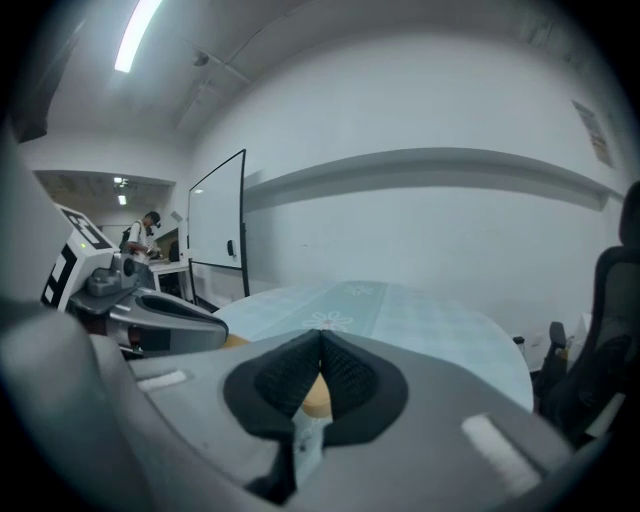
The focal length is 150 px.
So how far away from us is the point at (419, 138) in this picture in m? Number only. -> 0.589
How far into the scene is the point at (266, 222), counting from the camera in m? Number only. -> 1.292
Tell me the distance between the camera and the point at (333, 179). In m, please. Number only. -> 0.979
Along the viewing direction, how far away is the point at (221, 309) in m? Number only. -> 0.534
Estimate the true distance between the point at (353, 221) and the point at (221, 309). In m, please. Number only. -> 0.863
